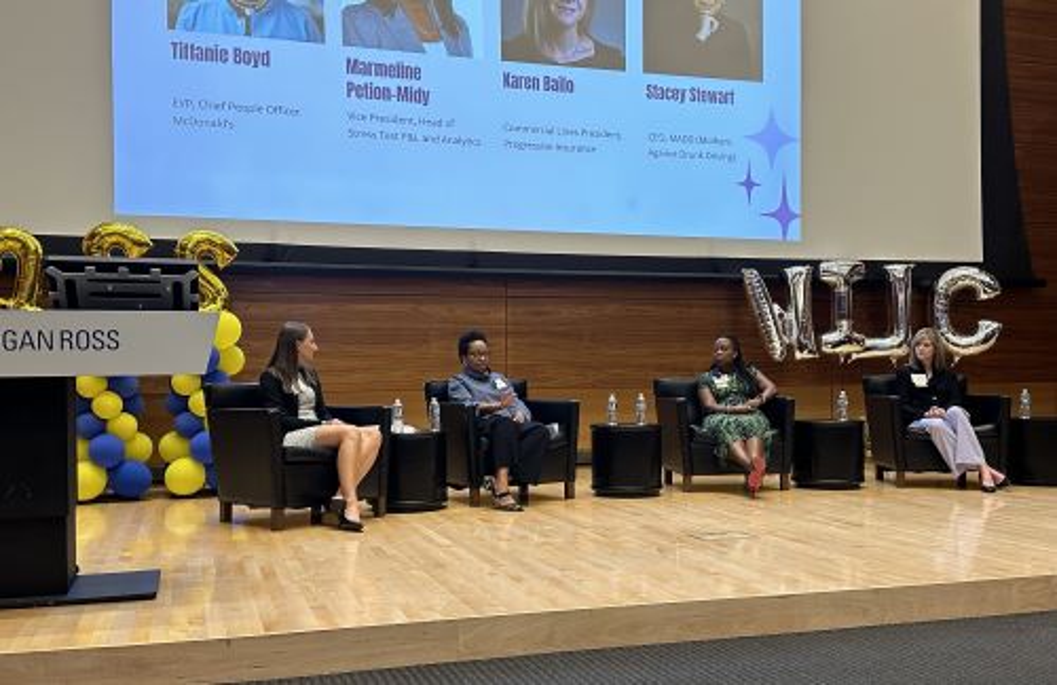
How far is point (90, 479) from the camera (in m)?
5.355
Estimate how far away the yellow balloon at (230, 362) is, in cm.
568.4
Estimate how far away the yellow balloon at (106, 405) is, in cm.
536.3
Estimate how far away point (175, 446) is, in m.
5.617
